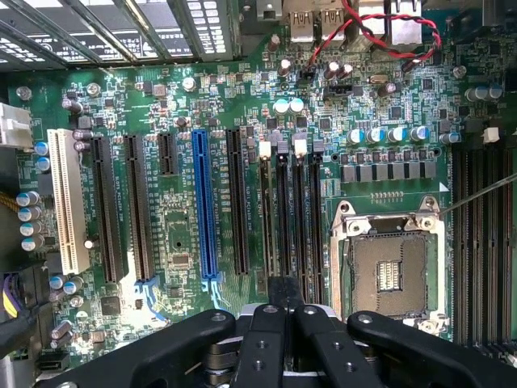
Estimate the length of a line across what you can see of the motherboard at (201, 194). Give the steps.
True span ~ 26.9 cm
Endpoints: (38, 204), (456, 180)
Span in the image = sqrt((456 - 38)**2 + (204 - 180)**2) = 419 px
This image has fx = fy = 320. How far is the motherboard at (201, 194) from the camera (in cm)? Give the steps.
Distance = focal length * true span / span in the image = 320 * 26.9 / 419 = 20.5 cm
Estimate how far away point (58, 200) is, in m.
0.18
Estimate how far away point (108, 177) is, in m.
0.20
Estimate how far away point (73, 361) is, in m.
0.21
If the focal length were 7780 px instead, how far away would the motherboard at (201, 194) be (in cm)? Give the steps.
Distance = focal length * true span / span in the image = 7780 * 26.9 / 419 = 499.5 cm
